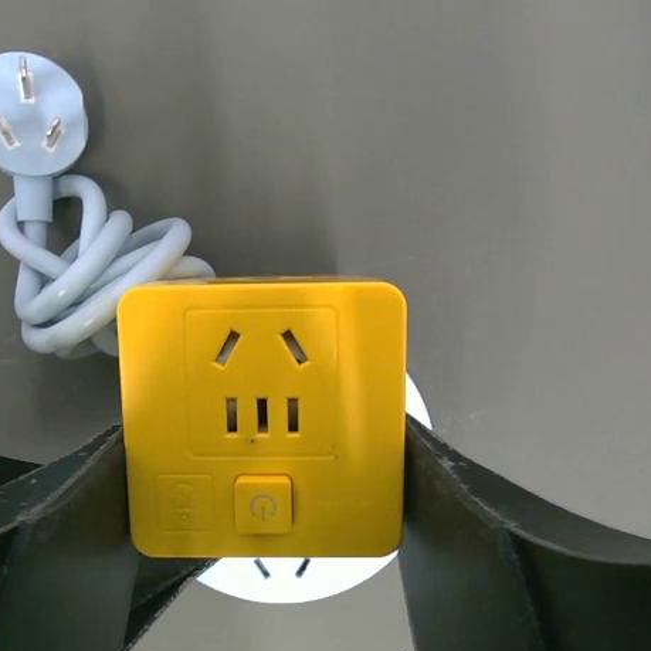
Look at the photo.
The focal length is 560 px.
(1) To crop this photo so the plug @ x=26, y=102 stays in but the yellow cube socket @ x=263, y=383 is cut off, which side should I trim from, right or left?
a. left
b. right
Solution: b. right
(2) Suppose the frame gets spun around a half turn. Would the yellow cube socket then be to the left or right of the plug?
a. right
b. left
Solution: b. left
